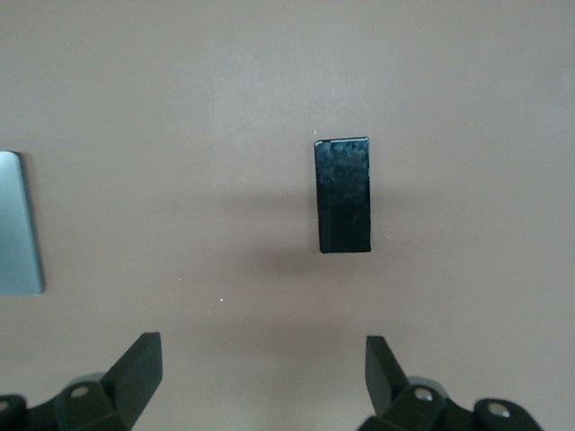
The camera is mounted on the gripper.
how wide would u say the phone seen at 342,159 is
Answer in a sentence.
Edge to edge, the phone seen at 342,159 spans 7.0 centimetres.
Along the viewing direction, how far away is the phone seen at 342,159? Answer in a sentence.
From where the picture was taken, the phone seen at 342,159 is about 45.8 centimetres away.
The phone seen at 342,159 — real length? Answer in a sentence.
In the real world, the longest dimension of the phone seen at 342,159 is about 15.4 centimetres.
